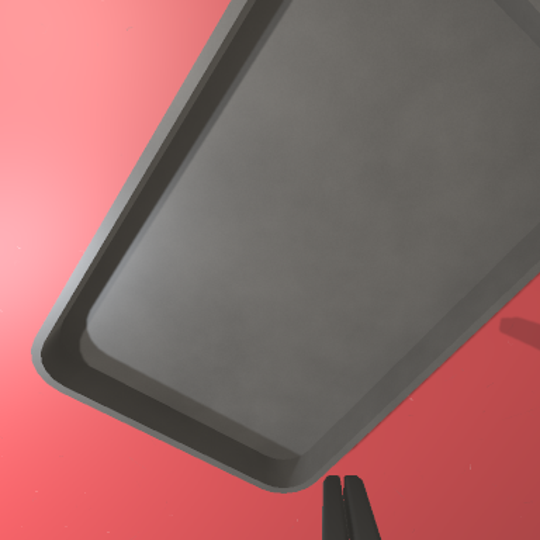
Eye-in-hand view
TCP to the tray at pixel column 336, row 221 along tool axis: 14 cm.
tool-frame move to point column 415, row 539: Right: 8 cm, down: 23 cm and forward: 16 cm.
Image up/down needed from the gripper's centerline for the tray: Up.
